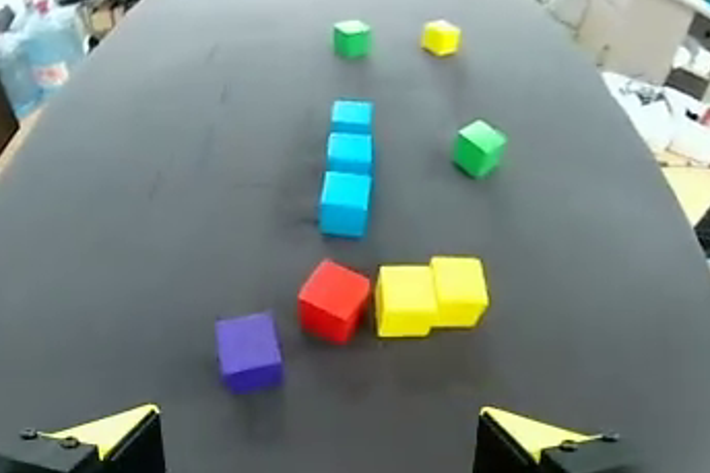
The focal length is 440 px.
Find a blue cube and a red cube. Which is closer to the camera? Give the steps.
Blue cube: pixel (345, 195), depth ≈ 27.7 cm
Red cube: pixel (335, 292), depth ≈ 23.6 cm
Compare the depths: 23.6 < 27.7
Closer to the camera: red cube
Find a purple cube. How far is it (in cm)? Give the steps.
Location: (248, 339)
Opposite edges: (220, 358), (277, 347)
Span in pixels = √((277 − 220)² + (358 − 347)²) = 58 px
True span ≈ 3.0 cm
Depth = focal length × true span ÷ span in pixels = 440 × 3.0 ÷ 58 = 22.8 cm
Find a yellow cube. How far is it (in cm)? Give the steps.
Location: (405, 288)
Opposite edges: (405, 267), (405, 335)
Span in pixels = 335 − 267 = 68 px
True span ≈ 3.9 cm
Depth = focal length × true span ÷ span in pixels = 440 × 3.9 ÷ 68 = 25.2 cm
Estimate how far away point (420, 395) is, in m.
0.230
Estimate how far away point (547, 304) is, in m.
0.264
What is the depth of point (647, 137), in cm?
150.4
